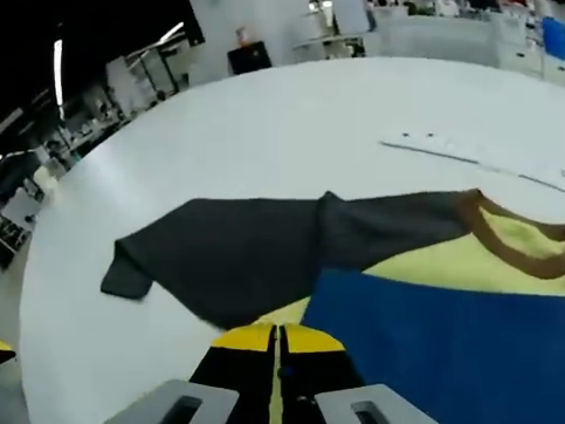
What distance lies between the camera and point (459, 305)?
117 millimetres

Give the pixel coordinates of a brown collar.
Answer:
(522, 241)

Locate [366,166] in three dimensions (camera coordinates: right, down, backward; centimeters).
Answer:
(9.1, -4.8, -25.5)

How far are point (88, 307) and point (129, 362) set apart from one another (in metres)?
0.114

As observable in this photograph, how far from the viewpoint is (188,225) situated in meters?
0.258

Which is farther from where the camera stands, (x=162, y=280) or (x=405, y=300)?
(x=162, y=280)

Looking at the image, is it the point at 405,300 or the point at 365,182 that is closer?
the point at 405,300

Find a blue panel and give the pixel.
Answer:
(469, 341)

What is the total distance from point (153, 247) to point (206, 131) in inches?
13.70

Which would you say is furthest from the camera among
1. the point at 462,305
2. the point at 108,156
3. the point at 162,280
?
the point at 108,156

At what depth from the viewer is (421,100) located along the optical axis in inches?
13.88

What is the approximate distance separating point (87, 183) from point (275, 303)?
75.5 cm

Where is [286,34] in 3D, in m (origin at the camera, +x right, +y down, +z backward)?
(0.060, -1.932, -2.214)

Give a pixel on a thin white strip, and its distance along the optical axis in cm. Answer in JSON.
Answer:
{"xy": [481, 156], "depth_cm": 21.1}

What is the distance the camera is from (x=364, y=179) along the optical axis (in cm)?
24.0

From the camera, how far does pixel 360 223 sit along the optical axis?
0.192 metres

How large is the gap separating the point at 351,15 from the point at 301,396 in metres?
2.385

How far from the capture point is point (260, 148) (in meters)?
0.360

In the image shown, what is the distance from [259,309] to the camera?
16.2cm

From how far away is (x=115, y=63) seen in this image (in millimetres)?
3627
